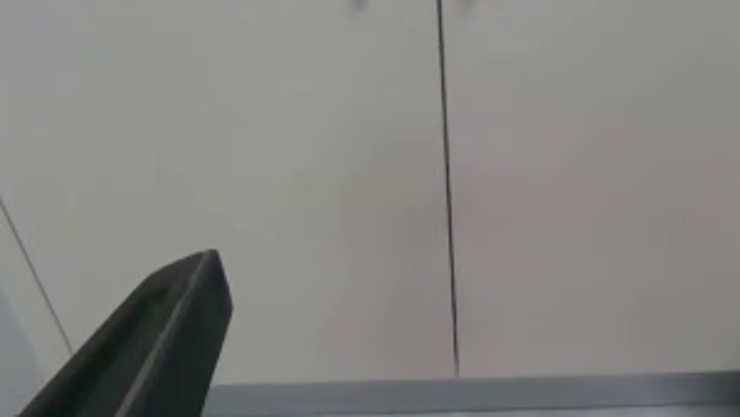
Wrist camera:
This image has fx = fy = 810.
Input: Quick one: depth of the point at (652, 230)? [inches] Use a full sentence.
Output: The estimated depth of the point at (652, 230) from the camera is 29.9 in.
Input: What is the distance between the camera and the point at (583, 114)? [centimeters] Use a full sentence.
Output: The point at (583, 114) is at a depth of 69.3 cm.
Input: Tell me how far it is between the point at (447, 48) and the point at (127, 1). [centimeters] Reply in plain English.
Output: Straight-line distance, the point at (447, 48) to the point at (127, 1): 24.9 cm.
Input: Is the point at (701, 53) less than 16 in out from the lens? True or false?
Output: False
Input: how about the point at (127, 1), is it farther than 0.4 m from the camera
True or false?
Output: True
